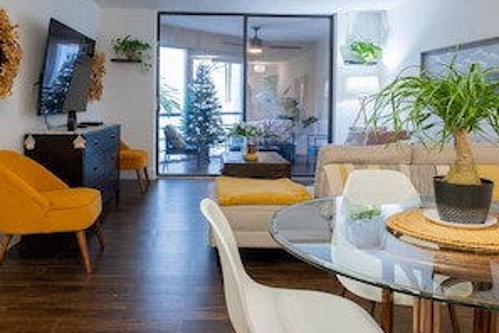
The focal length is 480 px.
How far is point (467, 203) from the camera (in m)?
1.56
